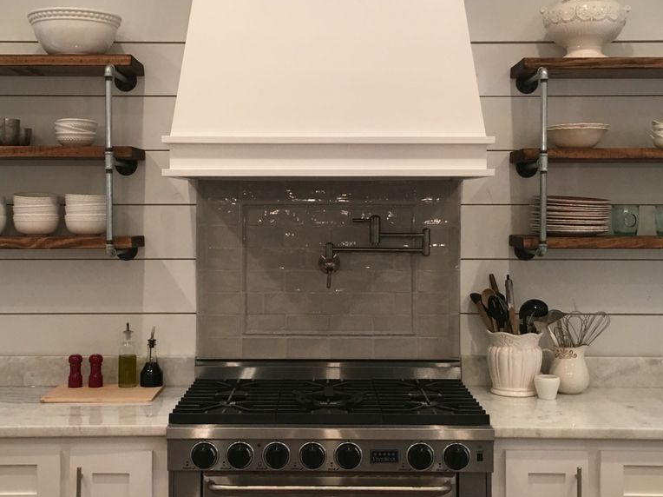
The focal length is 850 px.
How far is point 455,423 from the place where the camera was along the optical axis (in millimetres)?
2347

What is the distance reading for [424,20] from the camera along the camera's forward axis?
2446 mm

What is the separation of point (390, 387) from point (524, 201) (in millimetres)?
797

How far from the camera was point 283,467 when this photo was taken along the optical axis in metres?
2.32

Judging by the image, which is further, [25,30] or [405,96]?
[25,30]

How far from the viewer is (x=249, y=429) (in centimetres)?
231

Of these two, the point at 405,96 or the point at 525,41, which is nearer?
the point at 405,96

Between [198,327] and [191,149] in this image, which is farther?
[198,327]

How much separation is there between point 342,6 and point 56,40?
942mm

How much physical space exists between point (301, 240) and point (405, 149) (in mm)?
643

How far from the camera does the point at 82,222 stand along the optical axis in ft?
8.99

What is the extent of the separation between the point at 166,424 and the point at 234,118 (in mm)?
880

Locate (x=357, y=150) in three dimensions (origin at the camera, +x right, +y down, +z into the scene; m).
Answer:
(0.07, -0.28, 2.39)

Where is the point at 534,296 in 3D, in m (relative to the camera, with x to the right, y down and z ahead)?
(0.70, 0.17, 2.97)

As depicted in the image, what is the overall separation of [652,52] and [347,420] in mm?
1673

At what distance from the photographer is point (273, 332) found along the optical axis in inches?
115

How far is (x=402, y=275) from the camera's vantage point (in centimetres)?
291

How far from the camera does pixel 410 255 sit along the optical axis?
2.92 m

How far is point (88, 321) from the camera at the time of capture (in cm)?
294

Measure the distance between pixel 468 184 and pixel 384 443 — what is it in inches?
40.2

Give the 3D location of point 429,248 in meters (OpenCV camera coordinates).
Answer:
(0.33, 0.00, 2.92)
